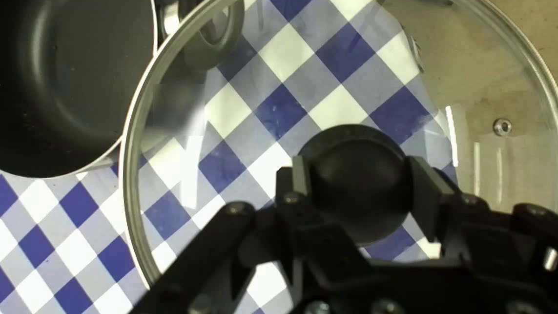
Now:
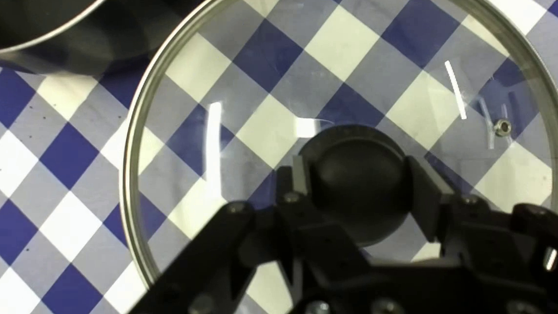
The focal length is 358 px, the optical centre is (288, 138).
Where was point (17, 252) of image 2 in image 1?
[36, 257]
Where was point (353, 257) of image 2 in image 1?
on the gripper
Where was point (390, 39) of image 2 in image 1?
hidden
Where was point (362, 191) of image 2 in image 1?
moved
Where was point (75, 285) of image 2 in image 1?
[72, 288]
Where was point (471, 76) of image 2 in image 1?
hidden
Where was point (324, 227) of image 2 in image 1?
on the gripper
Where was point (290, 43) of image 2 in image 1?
[236, 158]
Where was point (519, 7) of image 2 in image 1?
hidden
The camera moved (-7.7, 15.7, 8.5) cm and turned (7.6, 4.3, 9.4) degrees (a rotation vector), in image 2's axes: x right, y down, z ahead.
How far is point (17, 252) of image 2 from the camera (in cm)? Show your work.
Match in image 1: (36, 257)
Lens distortion: small
Corrected for the turn = (36, 257) rotated by (-7.6, -4.3, -9.4) degrees = (5, 370)
Parallax in y = 370 - 252 = 118 px
Pixels from centre = 370 - 138 = 232 px
Depth = (focal length · move down - pixels from centre · move ahead) / parallax = (358 · 15.7 - 232 · 8.5) / 118 = (5620.6 - 1972) / 118 = 3648.6 / 118 = 30.9 cm
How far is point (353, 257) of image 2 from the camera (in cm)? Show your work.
Match in image 1: it moves with the camera, so can't triangulate
Estimated depth ≈ 9.0 cm
